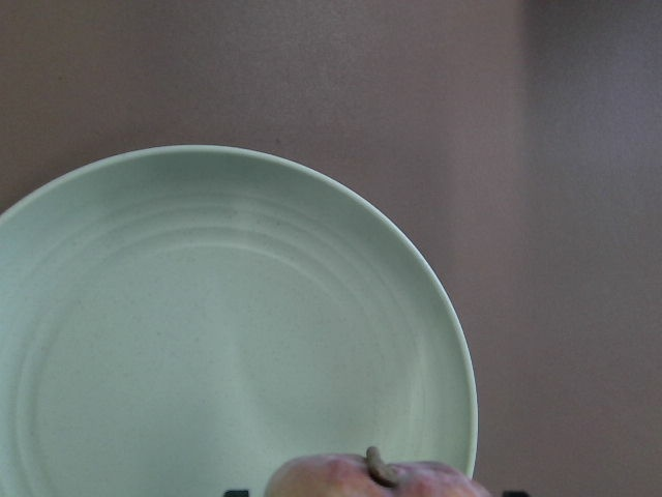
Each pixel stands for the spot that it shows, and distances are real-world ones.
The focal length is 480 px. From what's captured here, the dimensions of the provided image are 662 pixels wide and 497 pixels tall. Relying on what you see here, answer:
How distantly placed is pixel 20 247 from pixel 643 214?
28.9 cm

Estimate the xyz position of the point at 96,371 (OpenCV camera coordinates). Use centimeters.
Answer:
(-10.2, 5.4, 20.6)

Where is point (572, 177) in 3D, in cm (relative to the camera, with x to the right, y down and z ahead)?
(12.0, -3.5, 23.9)

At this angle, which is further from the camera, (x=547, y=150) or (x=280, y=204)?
(x=547, y=150)

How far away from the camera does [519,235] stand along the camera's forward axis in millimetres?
235

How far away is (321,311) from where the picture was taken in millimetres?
218

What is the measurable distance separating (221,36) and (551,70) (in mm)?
161

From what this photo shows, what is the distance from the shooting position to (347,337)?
0.22m

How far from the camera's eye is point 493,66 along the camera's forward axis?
234mm

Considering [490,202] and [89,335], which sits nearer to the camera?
[89,335]

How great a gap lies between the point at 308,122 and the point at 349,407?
0.13m

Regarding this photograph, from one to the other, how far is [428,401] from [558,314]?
0.263 feet

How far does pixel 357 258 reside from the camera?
0.704 feet

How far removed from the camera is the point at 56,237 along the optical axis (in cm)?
19.7

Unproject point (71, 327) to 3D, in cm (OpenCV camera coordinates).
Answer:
(-11.1, 3.4, 20.4)

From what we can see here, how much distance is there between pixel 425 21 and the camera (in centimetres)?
23.1

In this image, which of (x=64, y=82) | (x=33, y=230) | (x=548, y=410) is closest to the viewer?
(x=33, y=230)

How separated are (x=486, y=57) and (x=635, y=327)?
155 mm

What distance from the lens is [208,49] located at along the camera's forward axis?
219 mm

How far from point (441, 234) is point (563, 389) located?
0.324 ft

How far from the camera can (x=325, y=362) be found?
0.715 ft

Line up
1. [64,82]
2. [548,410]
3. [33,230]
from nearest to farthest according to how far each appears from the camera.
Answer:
[33,230]
[64,82]
[548,410]

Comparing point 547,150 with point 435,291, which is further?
point 547,150
